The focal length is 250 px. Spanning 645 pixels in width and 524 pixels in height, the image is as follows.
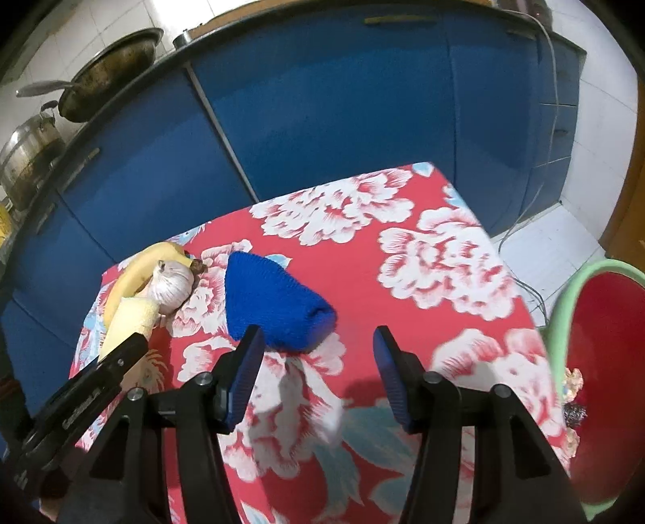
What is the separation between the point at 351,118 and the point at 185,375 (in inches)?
17.60

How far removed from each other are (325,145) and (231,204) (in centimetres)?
21.0

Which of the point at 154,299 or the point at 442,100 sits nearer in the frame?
the point at 154,299

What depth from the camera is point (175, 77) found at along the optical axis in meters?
0.25

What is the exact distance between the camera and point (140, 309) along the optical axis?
17.0 cm

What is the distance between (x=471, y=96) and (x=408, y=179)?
39.5 cm

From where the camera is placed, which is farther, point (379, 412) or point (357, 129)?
point (357, 129)

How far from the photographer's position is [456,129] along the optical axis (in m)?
0.43

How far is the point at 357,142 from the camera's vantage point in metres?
0.42

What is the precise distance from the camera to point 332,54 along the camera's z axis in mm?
292

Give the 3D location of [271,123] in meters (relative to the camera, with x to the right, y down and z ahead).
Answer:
(-0.083, -0.243, 0.361)

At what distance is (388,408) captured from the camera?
11.6cm

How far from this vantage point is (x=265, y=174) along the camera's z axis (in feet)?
1.40

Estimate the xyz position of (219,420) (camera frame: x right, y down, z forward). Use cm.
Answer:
(-3.3, 5.0, 6.4)

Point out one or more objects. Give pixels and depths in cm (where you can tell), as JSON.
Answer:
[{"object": "blue sponge", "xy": [274, 306], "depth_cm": 14.5}, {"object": "wok", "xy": [109, 73]}, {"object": "pot", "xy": [28, 153]}]

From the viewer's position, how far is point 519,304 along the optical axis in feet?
0.41

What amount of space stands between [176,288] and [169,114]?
0.31 m
